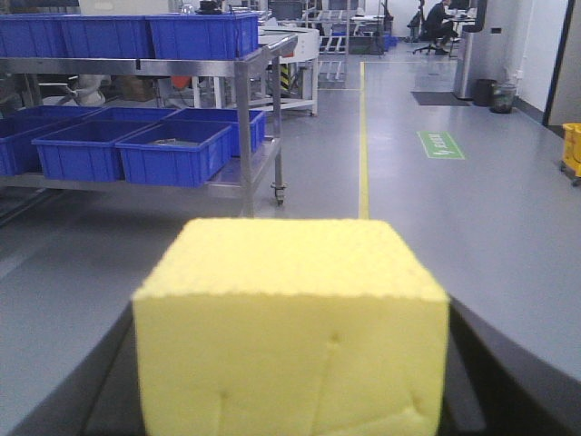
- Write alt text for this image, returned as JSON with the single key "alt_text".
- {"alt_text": "Close-up of a blurry pale yellow object in front of a grey-floored work area with blue bins on a metal rack"}
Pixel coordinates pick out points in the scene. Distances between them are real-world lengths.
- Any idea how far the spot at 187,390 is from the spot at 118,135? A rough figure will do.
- 230 centimetres
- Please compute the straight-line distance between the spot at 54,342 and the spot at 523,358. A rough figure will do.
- 171 centimetres
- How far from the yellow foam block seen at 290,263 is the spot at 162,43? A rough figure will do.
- 178 centimetres
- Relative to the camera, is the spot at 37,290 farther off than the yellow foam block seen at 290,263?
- yes
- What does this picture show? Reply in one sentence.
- A pale yellow object looms close to the camera in a workshop-like room with a grey floor and a metal rack of blue bins.
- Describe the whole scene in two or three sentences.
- The view looks across a smooth grey floor in an indoor work area, with a blurry yellow object filling the lower middle of the frame. On the left, a metal rack holds blue plastic bins on two levels, and a yellow line runs along the floor towards the back. In the background there are more equipment, an office-style chair and a person in dark clothing near the top edge.
